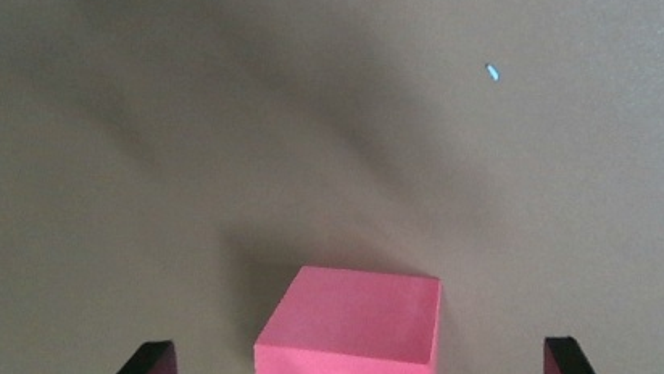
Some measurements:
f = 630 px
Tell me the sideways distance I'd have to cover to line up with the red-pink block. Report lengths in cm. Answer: Left: 0.7 cm
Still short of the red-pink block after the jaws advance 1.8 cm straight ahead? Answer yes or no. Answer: Yes
